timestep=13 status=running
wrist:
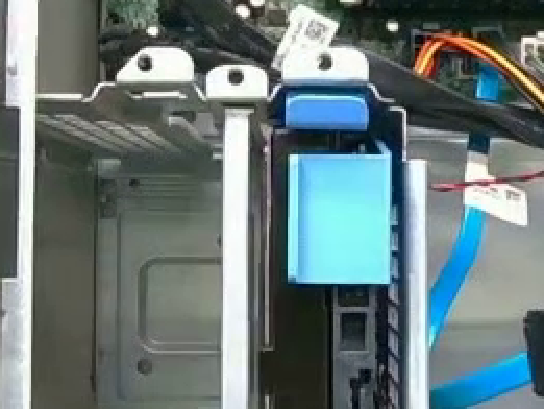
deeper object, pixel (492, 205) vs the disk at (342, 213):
pixel (492, 205)
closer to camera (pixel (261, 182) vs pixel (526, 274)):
pixel (261, 182)
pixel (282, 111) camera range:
172 millimeters
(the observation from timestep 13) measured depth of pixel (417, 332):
176 millimeters
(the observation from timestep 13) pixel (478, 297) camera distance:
322 millimeters
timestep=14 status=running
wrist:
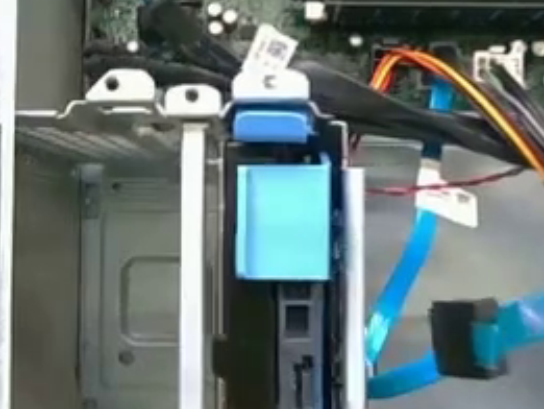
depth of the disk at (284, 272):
189 millimeters
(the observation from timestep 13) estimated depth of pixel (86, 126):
226 millimeters
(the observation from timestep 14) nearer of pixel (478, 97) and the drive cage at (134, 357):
pixel (478, 97)
